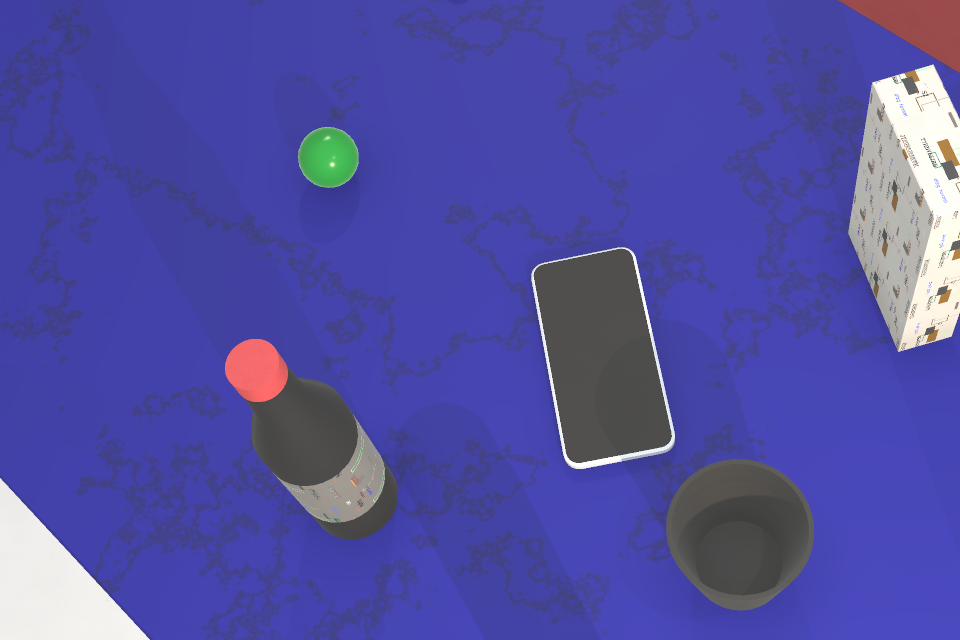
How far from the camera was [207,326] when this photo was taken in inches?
40.60

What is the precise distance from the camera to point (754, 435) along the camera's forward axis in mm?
930

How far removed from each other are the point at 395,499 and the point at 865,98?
0.448 meters

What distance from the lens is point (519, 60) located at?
3.567 feet

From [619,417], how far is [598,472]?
40 mm

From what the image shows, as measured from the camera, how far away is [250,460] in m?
0.980

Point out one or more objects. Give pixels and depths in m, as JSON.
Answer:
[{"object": "phone", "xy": [601, 359], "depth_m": 0.961}, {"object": "ball", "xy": [328, 157], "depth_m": 1.028}]

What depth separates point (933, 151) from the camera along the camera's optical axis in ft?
2.590

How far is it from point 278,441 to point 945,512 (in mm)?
423

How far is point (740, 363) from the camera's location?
0.953 metres

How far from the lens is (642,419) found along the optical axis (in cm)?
93.8

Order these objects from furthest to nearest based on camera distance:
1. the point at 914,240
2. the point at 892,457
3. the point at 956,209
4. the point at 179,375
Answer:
the point at 179,375 > the point at 892,457 > the point at 914,240 > the point at 956,209

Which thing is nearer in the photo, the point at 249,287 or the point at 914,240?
the point at 914,240

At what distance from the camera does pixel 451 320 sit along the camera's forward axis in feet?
3.285

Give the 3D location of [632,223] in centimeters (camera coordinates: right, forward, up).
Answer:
(11.0, 101.1, 7.0)

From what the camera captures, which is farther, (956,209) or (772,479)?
(772,479)

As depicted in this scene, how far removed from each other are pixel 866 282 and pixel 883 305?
2.8 centimetres

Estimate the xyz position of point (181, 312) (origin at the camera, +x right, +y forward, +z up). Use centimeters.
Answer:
(-22.1, 104.0, 0.6)
